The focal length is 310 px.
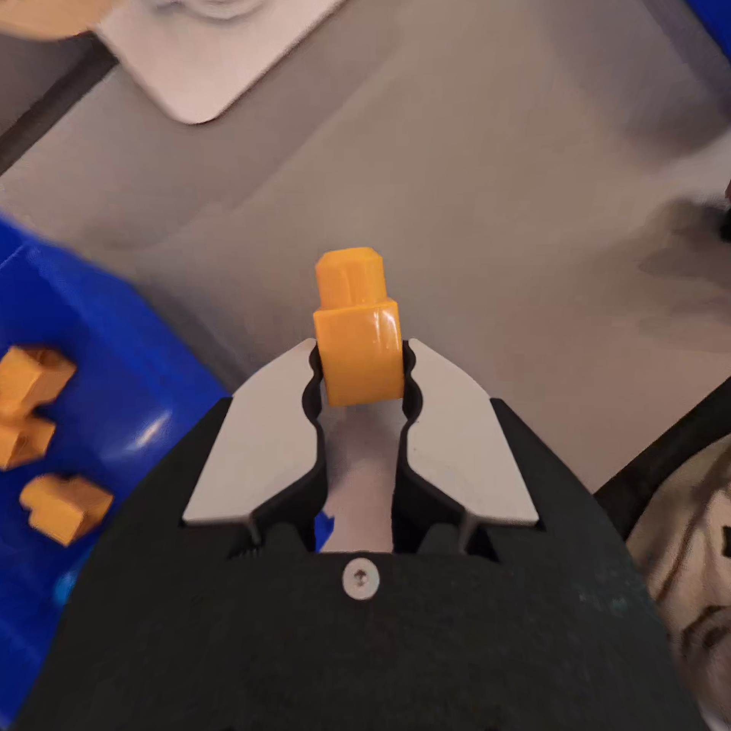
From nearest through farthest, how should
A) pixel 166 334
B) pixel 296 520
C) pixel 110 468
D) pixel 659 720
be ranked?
pixel 659 720
pixel 296 520
pixel 166 334
pixel 110 468

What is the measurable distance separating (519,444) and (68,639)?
9.2 cm

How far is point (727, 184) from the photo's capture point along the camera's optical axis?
0.893 ft

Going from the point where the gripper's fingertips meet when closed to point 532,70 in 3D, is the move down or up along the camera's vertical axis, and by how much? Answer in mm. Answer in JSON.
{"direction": "up", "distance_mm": 251}

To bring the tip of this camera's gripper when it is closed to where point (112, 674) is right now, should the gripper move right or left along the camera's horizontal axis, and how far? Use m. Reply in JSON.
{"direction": "left", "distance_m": 0.032}

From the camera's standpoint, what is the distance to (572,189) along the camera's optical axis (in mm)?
274

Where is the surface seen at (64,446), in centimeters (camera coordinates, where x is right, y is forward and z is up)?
(-27.7, 28.3, -7.5)

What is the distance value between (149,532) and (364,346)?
8.0cm

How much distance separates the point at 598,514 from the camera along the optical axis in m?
0.062

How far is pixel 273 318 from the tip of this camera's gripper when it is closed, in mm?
163

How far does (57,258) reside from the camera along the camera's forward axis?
0.197 meters

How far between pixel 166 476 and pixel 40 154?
386mm

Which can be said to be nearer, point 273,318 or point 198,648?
point 198,648

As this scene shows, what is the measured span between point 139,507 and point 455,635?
6.3cm

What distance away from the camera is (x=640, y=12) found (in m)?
0.269

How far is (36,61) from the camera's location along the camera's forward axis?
0.272 meters

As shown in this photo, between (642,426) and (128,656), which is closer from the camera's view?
(128,656)

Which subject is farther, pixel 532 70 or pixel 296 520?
pixel 532 70

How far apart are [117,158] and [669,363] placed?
20.93 inches

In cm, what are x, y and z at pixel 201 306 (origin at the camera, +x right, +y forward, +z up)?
(-15.0, 28.0, 5.4)

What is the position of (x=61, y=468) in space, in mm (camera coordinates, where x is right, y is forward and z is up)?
(-281, 284, -96)

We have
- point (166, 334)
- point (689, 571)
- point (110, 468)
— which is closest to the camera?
point (166, 334)

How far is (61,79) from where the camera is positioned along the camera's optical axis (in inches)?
10.74

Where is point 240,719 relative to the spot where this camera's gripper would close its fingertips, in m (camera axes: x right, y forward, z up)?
(-0.014, -0.107, -0.052)

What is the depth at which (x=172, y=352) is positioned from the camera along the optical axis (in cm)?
24.4

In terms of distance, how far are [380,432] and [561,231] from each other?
24.3cm

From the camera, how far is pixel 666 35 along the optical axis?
0.269 meters
